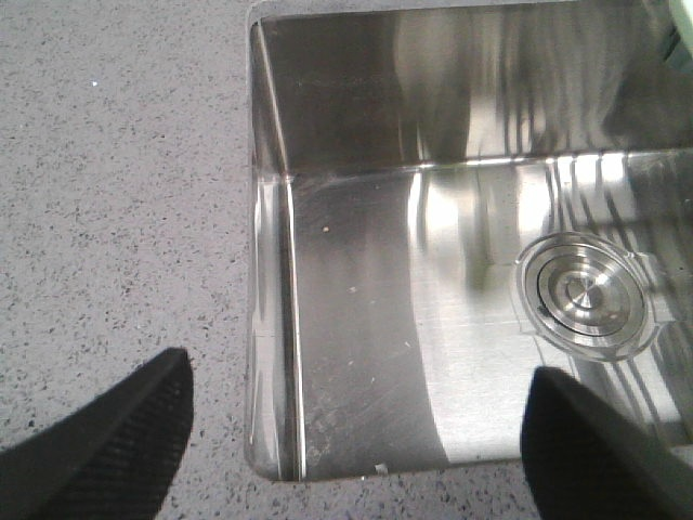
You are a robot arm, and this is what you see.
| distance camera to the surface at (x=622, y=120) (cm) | 55.2 |
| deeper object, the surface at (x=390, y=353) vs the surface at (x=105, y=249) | surface at (x=390, y=353) |
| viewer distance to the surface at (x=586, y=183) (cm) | 57.1 |
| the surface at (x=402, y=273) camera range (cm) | 50.8 |
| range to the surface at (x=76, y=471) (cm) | 7.3 |
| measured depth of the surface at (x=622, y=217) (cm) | 55.2 |
